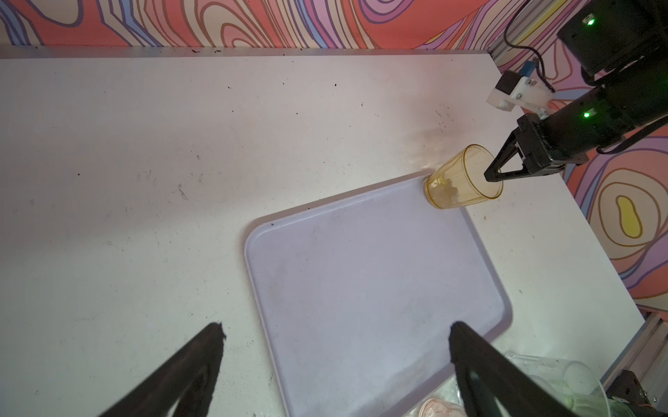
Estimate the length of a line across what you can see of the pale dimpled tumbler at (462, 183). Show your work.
True span ≈ 7.1 cm
Edge pixels: (453, 157), (469, 204)
Span in the image = sqrt((469 - 453)^2 + (204 - 157)^2) = 50 px
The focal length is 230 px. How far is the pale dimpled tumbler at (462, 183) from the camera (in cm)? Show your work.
Distance from the camera = focal length * true span / span in the image = 230 * 7.1 / 50 = 32.7 cm
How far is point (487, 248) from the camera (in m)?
0.430
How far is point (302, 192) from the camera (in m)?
0.351
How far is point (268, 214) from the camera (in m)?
0.324
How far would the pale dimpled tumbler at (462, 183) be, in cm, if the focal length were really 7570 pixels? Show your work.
Distance from the camera = focal length * true span / span in the image = 7570 * 7.1 / 50 = 1074.9 cm
